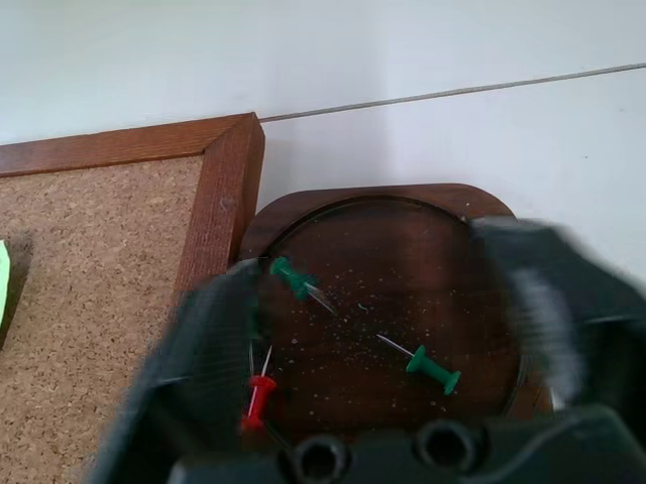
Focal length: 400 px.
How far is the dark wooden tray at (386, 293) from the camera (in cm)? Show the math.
True span ≈ 7.8 cm
Opposite edges: (372, 188), (404, 427)
Span in pixels = √((404 - 372)² + (427 - 188)²) = 241 px
Distance from the camera = focal length × true span / span in pixels = 400 × 7.8 / 241 = 12.9 cm
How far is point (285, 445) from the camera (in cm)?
10.7
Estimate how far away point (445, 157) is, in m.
0.155
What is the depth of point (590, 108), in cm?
15.3
